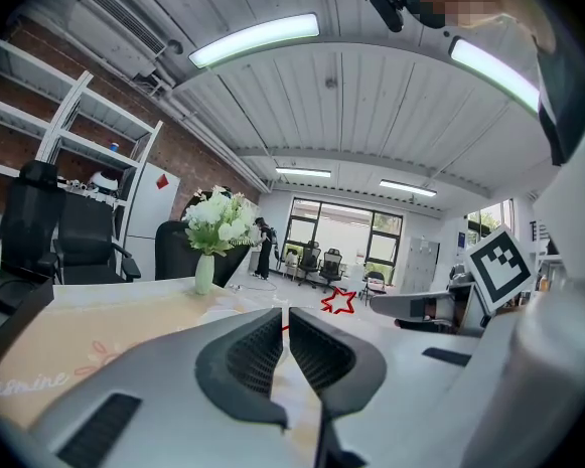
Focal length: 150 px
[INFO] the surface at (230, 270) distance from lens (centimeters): 81
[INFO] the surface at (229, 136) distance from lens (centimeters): 266
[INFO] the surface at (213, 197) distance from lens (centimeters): 38
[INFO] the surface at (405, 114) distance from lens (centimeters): 140
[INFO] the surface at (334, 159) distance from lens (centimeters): 260
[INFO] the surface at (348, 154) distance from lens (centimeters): 253
